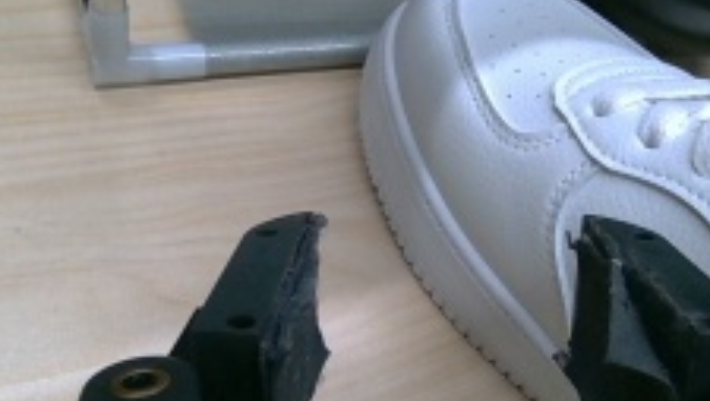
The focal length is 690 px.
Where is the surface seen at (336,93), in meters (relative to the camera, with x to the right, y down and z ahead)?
(-0.006, -0.039, 0.251)

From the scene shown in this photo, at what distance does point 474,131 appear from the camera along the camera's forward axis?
17.5 centimetres

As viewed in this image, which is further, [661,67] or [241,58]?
[241,58]

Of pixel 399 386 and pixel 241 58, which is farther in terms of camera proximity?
pixel 241 58

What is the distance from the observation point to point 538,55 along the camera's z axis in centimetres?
18.5

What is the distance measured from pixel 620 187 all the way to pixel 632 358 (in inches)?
2.84

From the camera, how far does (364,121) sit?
0.222 metres

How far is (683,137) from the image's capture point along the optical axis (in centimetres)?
14.3

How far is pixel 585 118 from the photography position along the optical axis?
159 millimetres

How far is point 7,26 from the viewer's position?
0.772 ft

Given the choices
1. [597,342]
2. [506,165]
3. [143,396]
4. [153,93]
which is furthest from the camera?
[153,93]

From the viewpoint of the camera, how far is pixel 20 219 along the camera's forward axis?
0.190 m

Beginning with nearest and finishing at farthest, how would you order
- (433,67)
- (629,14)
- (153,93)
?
(433,67) → (153,93) → (629,14)

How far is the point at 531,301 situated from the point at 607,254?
2.80 inches

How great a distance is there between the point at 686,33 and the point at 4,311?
266 mm

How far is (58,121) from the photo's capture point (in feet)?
0.703

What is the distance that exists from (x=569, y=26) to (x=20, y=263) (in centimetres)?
16.7

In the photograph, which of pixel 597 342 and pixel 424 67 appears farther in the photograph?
pixel 424 67

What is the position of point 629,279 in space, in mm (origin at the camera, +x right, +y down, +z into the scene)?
(36, 10, 88)

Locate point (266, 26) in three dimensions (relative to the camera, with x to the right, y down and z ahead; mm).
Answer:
(-32, -63, 254)

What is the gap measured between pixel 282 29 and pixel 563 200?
13.9cm

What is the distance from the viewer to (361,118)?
0.225 meters

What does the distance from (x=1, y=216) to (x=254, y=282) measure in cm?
13.4
